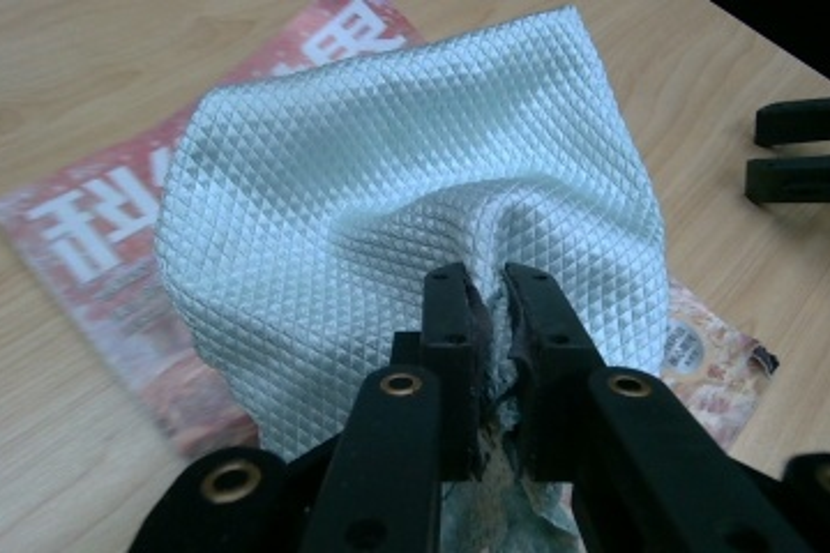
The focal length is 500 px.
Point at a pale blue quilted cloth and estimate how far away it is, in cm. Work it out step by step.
Location: (409, 197)
Opposite edges: (171, 295), (648, 182)
Size in the image = √((648 − 171)² + (295 − 182)²) = 490 px
True size ≈ 12.7 cm
Distance from the camera = focal length × true size / size in the image = 500 × 12.7 / 490 = 13.0 cm
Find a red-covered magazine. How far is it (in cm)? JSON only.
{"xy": [95, 243], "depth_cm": 19.3}
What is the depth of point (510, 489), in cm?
9.1
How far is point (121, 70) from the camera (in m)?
0.239
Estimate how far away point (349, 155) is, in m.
0.137
